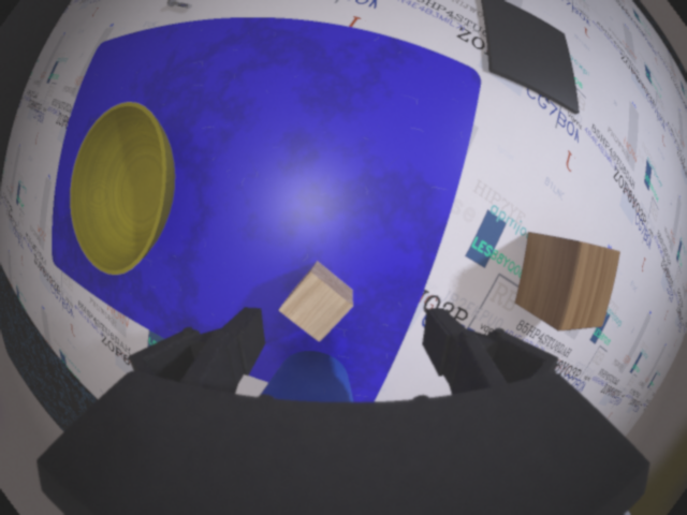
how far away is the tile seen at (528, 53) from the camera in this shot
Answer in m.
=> Estimated at 0.126 meters.
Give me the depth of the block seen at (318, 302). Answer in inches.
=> I'd estimate 5.6 inches.
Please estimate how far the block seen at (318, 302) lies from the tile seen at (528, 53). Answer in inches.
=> Approximately 10.2 inches.
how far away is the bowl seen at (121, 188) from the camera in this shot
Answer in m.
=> Roughly 0.156 meters from the viewpoint.
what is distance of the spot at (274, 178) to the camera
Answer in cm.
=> Its depth is about 15.9 centimeters.
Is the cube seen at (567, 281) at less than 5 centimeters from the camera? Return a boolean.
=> False
